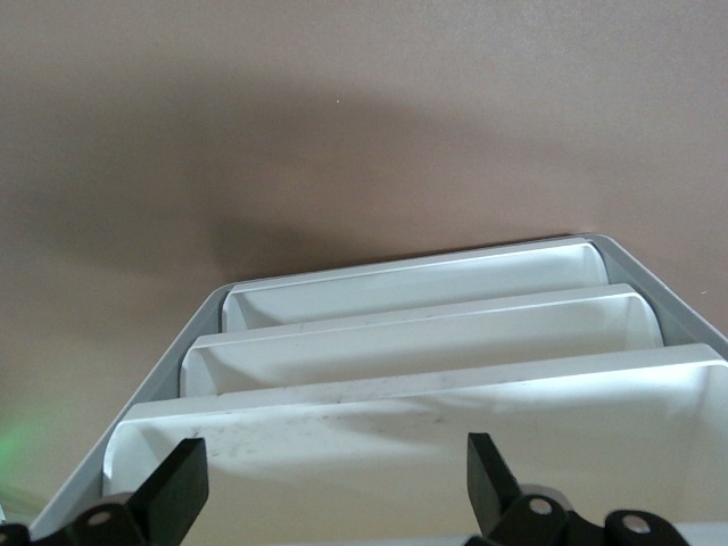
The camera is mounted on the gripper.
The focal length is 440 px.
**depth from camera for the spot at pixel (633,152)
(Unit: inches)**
10.7 in

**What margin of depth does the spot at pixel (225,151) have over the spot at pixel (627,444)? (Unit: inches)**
4.5 in

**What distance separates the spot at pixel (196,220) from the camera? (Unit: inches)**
12.5 in

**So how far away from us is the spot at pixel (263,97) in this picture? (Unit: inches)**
10.7 in

